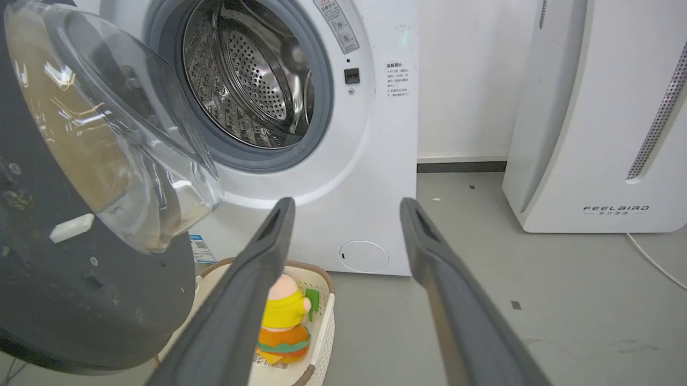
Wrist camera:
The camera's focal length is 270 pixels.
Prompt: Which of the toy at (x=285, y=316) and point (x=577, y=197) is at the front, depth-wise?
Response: toy at (x=285, y=316)

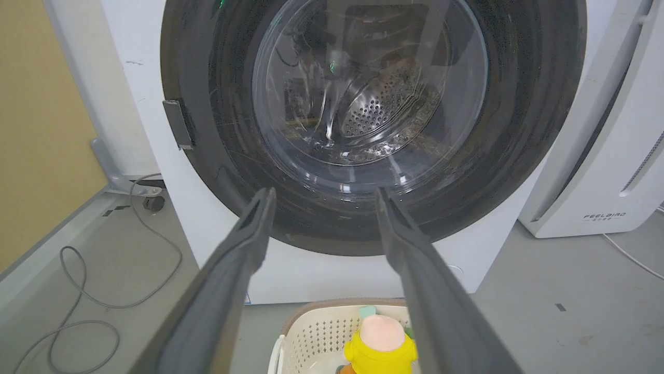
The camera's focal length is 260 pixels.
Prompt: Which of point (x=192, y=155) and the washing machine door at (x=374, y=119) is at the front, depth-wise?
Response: point (x=192, y=155)

